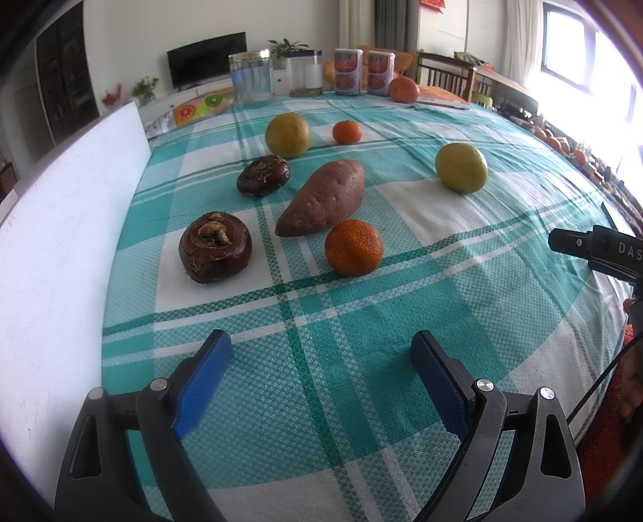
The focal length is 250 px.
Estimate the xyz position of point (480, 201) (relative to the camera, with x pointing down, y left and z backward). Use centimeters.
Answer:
(-6.2, -15.6, -19.6)

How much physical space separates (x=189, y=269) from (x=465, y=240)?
0.609ft

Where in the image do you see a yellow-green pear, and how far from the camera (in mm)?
(461, 168), 179 mm

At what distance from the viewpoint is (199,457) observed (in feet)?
0.253

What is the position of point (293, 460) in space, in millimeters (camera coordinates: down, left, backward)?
(82, 11, -80)

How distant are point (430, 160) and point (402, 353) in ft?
0.752

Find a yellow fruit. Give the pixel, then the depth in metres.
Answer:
(288, 135), 0.218 metres

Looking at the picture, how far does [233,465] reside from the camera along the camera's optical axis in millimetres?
77

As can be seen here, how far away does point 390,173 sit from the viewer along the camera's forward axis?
0.220 meters

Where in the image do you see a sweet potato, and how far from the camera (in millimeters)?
(324, 198), 143 millimeters

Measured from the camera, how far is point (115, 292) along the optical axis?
0.135m

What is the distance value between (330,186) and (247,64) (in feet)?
1.454

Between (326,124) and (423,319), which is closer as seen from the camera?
(423,319)

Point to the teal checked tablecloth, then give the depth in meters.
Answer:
(362, 321), 0.124 meters

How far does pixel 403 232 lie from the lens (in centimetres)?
16.7

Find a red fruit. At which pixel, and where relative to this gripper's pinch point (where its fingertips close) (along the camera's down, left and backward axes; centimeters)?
(403,89), offset (-41.4, -18.3, -28.2)

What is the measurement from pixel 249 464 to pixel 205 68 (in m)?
3.027

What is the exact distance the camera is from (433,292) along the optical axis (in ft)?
0.437

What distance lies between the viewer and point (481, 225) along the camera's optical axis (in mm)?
171

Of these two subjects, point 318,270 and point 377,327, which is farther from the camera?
point 318,270

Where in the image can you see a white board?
[60, 241]

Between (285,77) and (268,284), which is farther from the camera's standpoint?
(285,77)

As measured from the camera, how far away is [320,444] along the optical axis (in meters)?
0.085
